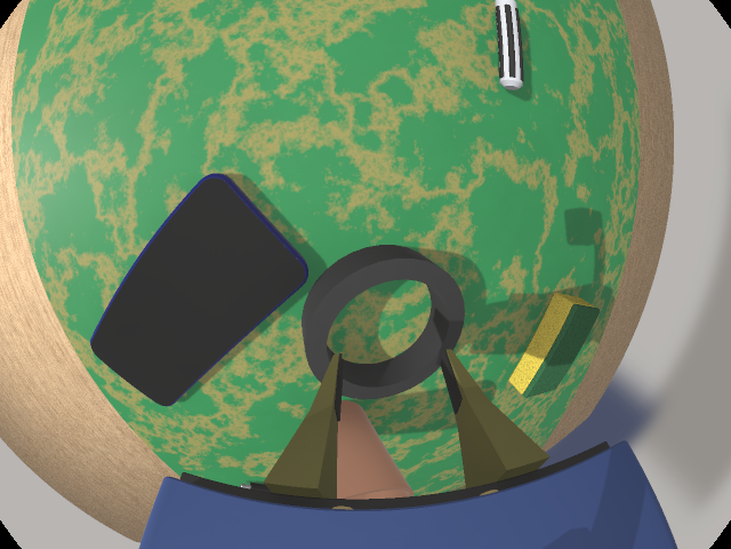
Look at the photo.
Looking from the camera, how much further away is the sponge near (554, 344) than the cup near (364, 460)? ~73 mm
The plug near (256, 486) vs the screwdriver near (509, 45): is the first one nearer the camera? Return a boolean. false
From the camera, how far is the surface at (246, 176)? ~121 mm
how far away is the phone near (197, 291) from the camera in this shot ~127 mm
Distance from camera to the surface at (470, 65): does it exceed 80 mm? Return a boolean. true
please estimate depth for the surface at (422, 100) ~129 mm
